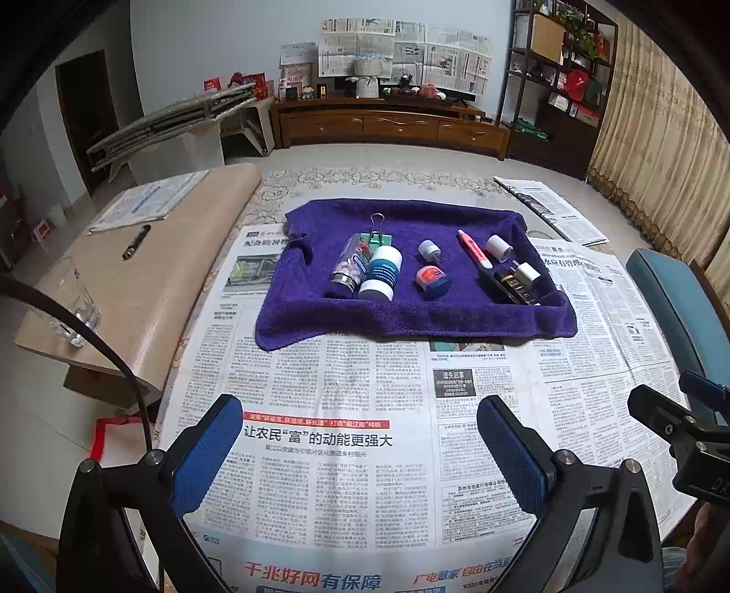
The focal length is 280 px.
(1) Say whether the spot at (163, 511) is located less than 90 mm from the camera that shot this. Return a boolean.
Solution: true
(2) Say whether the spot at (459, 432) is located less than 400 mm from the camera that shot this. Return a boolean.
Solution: true
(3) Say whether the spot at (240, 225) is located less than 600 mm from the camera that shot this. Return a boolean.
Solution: true
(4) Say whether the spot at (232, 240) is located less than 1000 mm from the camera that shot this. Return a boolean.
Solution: true
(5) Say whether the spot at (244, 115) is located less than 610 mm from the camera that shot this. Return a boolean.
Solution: false
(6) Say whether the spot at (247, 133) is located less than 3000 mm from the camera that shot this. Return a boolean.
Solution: true
